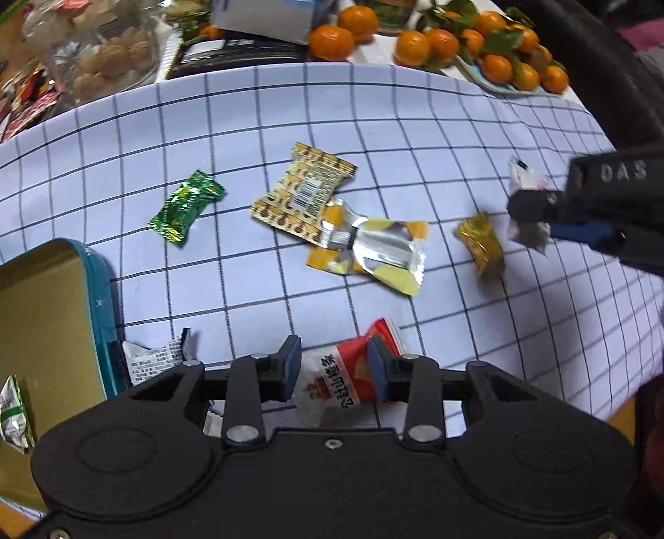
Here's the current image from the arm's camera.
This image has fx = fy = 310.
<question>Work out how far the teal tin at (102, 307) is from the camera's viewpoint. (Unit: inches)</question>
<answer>6.3 in.</answer>
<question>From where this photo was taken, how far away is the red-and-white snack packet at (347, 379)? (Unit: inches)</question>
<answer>7.0 in.</answer>
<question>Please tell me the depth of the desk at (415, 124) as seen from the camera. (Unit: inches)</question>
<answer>10.0 in.</answer>
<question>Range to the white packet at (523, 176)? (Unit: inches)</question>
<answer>6.5 in.</answer>
